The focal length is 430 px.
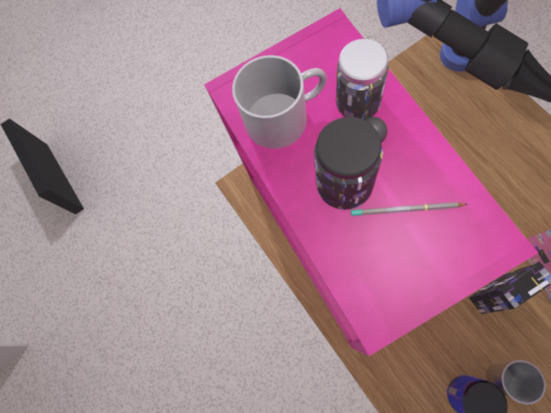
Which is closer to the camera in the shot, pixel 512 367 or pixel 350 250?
pixel 350 250

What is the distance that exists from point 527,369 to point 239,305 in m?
1.223

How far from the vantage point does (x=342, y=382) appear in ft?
5.526

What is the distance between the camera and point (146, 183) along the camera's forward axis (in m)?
2.044

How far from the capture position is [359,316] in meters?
0.528

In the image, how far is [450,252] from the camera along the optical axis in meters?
0.537

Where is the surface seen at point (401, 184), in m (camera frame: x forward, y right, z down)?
(0.571, 0.168, -0.030)

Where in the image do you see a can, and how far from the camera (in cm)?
(476,396), 73.6 cm

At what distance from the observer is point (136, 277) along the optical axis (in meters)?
1.911

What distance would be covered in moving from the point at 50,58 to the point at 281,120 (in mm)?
2295

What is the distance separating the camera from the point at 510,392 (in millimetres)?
799

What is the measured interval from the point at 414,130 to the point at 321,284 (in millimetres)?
299

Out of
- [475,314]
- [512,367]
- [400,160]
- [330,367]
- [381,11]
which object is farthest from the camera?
[330,367]

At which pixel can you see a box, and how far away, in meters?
(512, 289), 0.727 meters

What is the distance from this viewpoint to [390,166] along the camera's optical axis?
1.904 feet

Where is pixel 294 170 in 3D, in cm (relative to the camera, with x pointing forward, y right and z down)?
(59.5, 2.6, -5.0)

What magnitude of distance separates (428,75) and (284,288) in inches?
42.41

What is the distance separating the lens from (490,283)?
0.872 m

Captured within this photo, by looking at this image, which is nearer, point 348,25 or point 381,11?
point 348,25

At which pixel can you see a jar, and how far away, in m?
(347, 162), 0.457 m

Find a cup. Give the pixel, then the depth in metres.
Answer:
[518, 380], 0.808 metres
